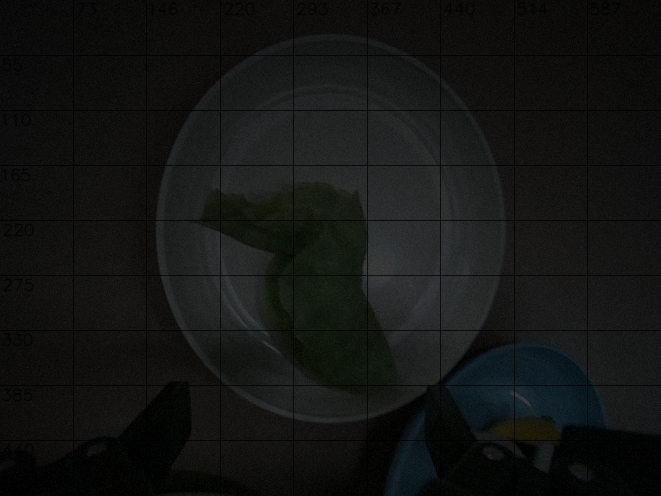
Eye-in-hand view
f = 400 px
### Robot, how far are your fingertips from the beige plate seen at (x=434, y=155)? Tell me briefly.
About 163 mm.

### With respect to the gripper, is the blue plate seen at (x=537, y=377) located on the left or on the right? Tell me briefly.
Going by the photo, right.

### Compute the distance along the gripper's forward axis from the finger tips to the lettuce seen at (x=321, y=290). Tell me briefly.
I'd say 34 mm.

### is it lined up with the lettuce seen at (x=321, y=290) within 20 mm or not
no

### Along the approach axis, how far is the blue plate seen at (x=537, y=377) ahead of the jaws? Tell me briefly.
122 mm.

